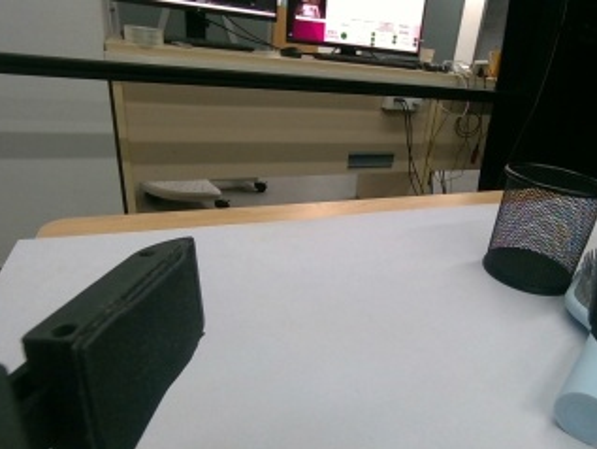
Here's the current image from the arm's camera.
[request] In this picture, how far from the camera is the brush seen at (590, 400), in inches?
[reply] 8.6 inches
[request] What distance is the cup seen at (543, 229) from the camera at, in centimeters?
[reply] 34.8 centimeters
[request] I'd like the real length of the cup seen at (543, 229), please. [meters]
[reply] 0.120 meters
